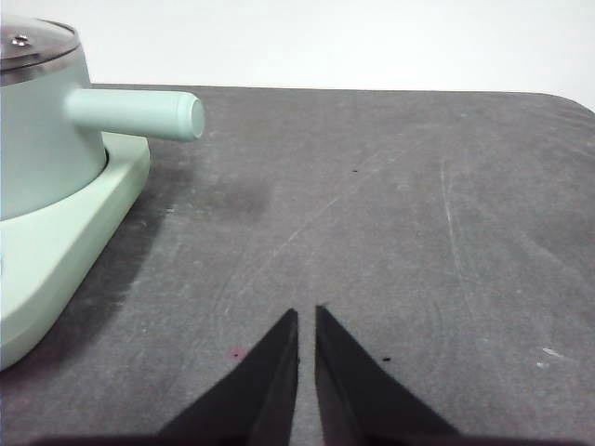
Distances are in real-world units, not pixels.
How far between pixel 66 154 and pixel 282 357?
25.5cm

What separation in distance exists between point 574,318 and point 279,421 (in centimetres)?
27.5

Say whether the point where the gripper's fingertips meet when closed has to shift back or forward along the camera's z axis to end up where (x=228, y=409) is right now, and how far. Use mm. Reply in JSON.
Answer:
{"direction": "back", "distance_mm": 50}

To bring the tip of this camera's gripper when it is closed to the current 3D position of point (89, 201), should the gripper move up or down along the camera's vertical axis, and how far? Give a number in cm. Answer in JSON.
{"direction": "up", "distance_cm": 4.4}

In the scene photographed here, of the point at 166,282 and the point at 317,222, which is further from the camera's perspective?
the point at 317,222

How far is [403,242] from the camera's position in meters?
0.353

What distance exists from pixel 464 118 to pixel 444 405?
18.58 inches

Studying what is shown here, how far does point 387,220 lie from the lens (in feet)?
1.239

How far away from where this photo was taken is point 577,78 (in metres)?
0.677

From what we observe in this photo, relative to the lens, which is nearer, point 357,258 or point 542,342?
point 542,342

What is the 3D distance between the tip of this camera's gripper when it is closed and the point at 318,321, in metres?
0.012

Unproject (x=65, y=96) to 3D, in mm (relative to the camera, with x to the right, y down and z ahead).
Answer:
(-151, -79, 266)

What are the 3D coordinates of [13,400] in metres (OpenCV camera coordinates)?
(-0.155, 0.096, 0.223)

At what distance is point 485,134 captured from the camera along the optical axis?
556 mm

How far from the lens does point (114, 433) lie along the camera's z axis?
211mm

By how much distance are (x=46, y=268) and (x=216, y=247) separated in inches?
5.07

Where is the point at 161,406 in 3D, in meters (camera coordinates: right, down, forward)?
(-0.077, 0.099, 0.224)

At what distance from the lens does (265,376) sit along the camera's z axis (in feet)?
0.273

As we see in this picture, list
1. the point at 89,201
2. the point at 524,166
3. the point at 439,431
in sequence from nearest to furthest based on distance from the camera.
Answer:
the point at 439,431 → the point at 89,201 → the point at 524,166

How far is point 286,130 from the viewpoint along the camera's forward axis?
0.547 m

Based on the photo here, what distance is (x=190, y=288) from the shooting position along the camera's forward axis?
0.980 feet

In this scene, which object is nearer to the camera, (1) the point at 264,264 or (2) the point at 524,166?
(1) the point at 264,264

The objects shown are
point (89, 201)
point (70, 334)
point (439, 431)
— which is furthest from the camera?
point (89, 201)

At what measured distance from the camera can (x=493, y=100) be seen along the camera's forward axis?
26.65 inches

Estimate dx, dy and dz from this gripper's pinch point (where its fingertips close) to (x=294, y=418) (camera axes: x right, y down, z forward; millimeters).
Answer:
(-7, 74, 98)

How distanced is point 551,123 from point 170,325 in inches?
23.04

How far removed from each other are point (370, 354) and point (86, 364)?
166mm
